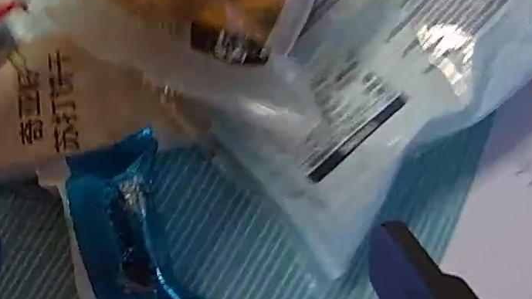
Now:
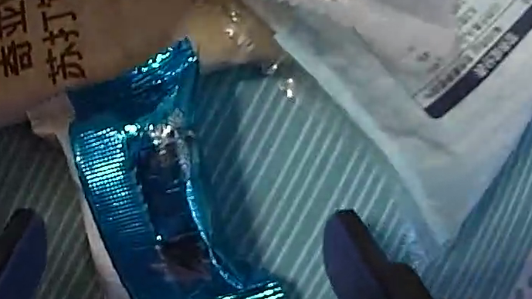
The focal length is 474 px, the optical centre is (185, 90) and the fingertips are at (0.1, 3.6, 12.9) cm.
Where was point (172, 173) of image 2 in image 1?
[134, 216]
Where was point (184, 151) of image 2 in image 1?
[143, 202]
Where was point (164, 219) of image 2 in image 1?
[126, 248]
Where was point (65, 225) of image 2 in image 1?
[58, 254]
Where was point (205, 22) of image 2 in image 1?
[164, 116]
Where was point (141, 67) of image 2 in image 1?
[117, 142]
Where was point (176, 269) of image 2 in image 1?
[133, 284]
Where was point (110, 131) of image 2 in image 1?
[93, 186]
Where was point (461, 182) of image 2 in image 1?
[340, 232]
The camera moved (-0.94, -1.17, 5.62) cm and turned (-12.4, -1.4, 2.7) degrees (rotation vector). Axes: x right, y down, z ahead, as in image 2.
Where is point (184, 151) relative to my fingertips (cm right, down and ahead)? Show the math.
Match in image 1: (143, 202)
Lens distortion: small
With the camera's turn undone = (143, 202) rotated by (12.4, 1.4, -2.7) degrees = (158, 99)
Shift in y = 99 - 151 = -52 px
Pixels from centre = 99 - 90 = 9 px
Depth = (focal length · move down - pixels from centre · move ahead) / shift = (474 · (-1.17) - 9 · 5.62) / (-52) = (-554.58 - 50.58) / (-52) = -605.16 / (-52) = 11.6 cm
Right of the camera = (x - centre x) · depth / focal length = (184 - 185) · 11.6 / 474 = 0.0 cm
Down from the camera = (y - centre y) · depth / focal length = (151 - 90) · 11.6 / 474 = 1.5 cm
Offset = (right, down, depth) - fingertips = (0.0, 1.5, 11.6) - (0.1, 3.6, 12.9) = (-0.1, -2.1, -1.3) cm
Would closing now pinch that exact spot? no
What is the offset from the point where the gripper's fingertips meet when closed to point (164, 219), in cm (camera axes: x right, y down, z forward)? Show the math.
Match in image 1: (126, 248)
Lens distortion: too large to triangulate
Depth by eye ≈ 12.2 cm
Right of the camera = (x - centre x) · depth / focal length = (164 - 185) · 12.2 / 474 = -0.5 cm
Down from the camera = (y - centre y) · depth / focal length = (219 - 90) · 12.2 / 474 = 3.3 cm
Offset = (right, down, depth) - fingertips = (-0.5, 3.3, 12.2) - (0.1, 3.6, 12.9) = (-0.6, -0.3, -0.7) cm
Would closing now pinch that exact spot? yes
